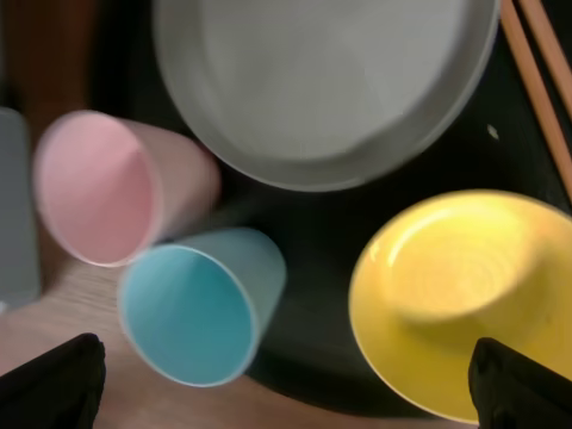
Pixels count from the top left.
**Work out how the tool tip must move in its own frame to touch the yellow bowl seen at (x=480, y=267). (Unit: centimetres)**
right: 11.2cm, down: 4.9cm, forward: 11.8cm

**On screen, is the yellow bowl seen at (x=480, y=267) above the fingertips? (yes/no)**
yes

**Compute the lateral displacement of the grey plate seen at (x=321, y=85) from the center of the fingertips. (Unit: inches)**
right: 0.8in

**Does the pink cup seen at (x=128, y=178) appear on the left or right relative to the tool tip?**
left

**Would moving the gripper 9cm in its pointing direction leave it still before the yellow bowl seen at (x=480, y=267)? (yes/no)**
yes

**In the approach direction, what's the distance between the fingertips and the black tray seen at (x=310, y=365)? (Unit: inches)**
5.2in

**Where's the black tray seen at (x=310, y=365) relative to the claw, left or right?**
right

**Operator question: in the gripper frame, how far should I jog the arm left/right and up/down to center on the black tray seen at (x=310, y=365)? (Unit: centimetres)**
right: 1.7cm, down: 13.9cm

